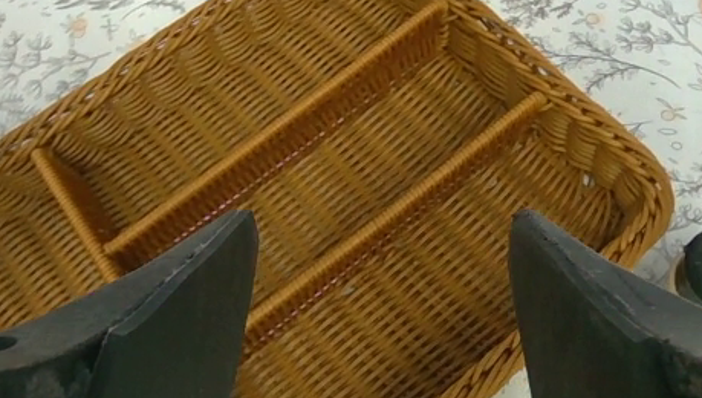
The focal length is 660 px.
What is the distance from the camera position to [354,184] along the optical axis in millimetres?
431

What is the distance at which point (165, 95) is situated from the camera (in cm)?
45.5

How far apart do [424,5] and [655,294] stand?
0.378 meters

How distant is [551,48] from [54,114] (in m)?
0.333

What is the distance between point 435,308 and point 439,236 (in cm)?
4.4

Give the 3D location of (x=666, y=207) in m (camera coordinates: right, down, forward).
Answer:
(0.166, 0.004, 0.342)

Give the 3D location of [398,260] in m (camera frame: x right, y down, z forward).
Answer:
(0.030, 0.037, 0.410)

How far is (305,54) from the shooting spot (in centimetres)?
47.0

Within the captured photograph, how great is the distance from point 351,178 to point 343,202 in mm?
17

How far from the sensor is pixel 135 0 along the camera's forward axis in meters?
0.522

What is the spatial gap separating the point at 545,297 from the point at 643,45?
396mm

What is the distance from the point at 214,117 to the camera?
1.518 feet

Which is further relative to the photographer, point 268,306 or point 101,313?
point 268,306

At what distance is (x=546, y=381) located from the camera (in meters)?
0.116

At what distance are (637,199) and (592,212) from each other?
39mm

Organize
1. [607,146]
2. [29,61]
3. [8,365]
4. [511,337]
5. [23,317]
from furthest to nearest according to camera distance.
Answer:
[29,61] → [23,317] → [607,146] → [511,337] → [8,365]

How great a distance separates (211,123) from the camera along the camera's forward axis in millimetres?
461

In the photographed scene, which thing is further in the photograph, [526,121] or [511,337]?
[526,121]

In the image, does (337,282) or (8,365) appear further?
(337,282)

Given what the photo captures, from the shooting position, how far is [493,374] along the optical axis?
1.070ft

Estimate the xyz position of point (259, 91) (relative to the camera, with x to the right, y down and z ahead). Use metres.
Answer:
(-0.064, -0.076, 0.465)

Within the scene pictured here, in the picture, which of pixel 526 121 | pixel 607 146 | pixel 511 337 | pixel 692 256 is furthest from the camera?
pixel 526 121

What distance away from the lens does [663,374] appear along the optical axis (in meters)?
0.066
